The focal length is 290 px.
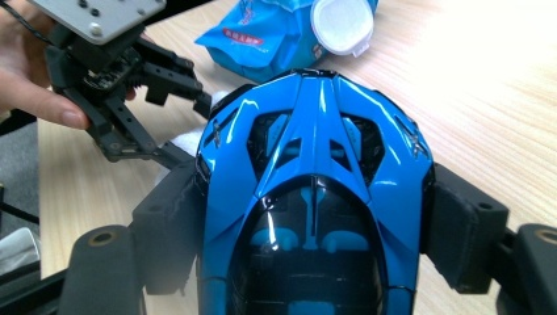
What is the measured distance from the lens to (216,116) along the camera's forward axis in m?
0.08

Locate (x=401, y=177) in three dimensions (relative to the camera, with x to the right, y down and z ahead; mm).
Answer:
(31, 5, 72)

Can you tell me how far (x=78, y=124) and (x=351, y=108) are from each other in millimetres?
191

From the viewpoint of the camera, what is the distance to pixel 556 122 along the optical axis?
0.730 ft

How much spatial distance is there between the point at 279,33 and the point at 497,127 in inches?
8.43

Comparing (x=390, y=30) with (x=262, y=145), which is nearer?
(x=262, y=145)

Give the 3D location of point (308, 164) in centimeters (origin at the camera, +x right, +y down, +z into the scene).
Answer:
(0.7, 0.2, 6.9)

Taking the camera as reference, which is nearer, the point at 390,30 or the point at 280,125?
the point at 280,125

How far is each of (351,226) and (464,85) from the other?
264 millimetres

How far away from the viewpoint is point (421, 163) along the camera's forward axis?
7.3 centimetres

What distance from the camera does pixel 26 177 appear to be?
116.7cm

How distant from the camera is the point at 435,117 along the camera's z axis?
0.803 ft

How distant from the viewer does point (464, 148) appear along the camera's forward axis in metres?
0.22

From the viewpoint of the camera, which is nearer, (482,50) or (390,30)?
(482,50)

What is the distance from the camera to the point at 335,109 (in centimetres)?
7.3

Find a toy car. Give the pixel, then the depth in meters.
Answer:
[311, 197], 0.069 meters

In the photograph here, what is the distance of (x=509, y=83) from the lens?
25.9 centimetres

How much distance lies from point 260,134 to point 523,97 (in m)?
0.28
